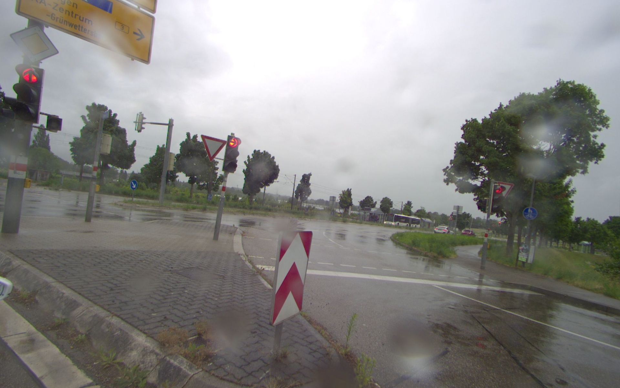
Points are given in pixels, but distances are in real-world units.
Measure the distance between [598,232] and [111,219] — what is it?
103m

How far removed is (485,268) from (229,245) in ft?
34.6

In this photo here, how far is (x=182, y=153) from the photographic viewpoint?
42.7 metres

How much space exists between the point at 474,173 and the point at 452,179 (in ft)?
5.24

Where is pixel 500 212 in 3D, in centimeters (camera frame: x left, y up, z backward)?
(-782, -38, -1317)

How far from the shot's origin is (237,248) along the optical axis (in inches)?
374

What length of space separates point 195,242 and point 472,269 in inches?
431

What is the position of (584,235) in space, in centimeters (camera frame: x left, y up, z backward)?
(-6440, -753, -7514)

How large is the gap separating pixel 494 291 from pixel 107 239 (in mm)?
10205

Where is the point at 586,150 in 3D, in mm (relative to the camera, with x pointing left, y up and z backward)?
(-14398, 2623, -16696)

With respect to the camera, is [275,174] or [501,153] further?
[275,174]

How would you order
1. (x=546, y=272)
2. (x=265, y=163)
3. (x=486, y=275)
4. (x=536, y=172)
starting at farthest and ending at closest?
(x=265, y=163) → (x=536, y=172) → (x=546, y=272) → (x=486, y=275)

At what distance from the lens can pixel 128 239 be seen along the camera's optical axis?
807 cm

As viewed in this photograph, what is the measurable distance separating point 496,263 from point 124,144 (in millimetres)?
39901

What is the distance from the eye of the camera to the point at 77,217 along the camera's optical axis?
11.1 metres

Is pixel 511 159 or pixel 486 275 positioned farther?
pixel 511 159

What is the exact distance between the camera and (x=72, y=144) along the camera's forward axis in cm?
3474

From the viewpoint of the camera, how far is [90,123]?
3673 cm

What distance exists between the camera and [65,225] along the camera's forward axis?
8.77m

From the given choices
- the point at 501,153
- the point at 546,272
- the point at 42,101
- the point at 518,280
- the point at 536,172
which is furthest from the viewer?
the point at 536,172

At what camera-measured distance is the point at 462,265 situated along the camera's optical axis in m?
14.2

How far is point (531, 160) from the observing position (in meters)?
16.3

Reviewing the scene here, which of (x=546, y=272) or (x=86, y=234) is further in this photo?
(x=546, y=272)
